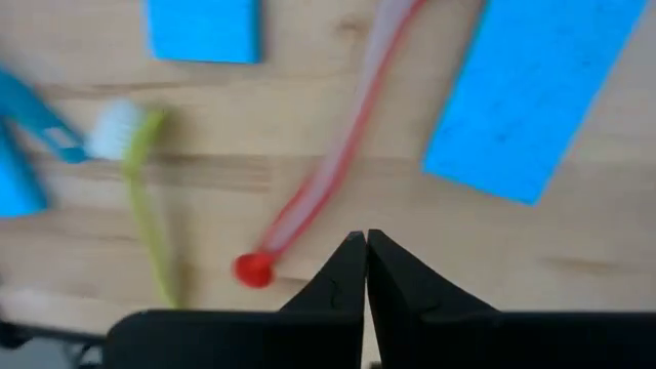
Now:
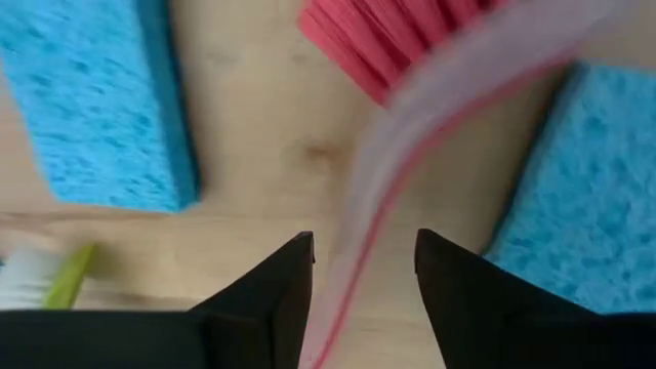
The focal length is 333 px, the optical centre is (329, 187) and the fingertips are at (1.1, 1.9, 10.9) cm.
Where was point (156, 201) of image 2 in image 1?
[236, 52]
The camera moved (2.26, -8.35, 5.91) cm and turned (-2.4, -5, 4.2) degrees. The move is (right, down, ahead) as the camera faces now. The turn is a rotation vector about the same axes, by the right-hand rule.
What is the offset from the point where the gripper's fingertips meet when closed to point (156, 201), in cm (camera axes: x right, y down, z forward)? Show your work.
In image 1: (236, 52)
Lens distortion: small
Without the rotation = (236, 52) rotated by (2.4, 5, -4.2) degrees = (255, 45)
Shift in y = 45 - 201 = -156 px
Pixels from centre = 45 - 187 = -142 px
Depth = (focal length · move down - pixels from centre · move ahead) / shift = (333 · (-8.35) - (-142) · 5.91) / (-156) = (-2780.55 - (-839.22)) / (-156) = -1941.33 / (-156) = 12.4 cm
Right of the camera = (x - centre x) · depth / focal length = (156 - 329) · 12.4 / 333 = -6.4 cm
Down from the camera = (y - centre y) · depth / focal length = (201 - 187) · 12.4 / 333 = 0.5 cm
From the fingertips = (right, down, depth) - fingertips = (-6.4, 0.5, 12.4) - (1.1, 1.9, 10.9) = (-7.5, -1.4, 1.5) cm
Between the fingers? no
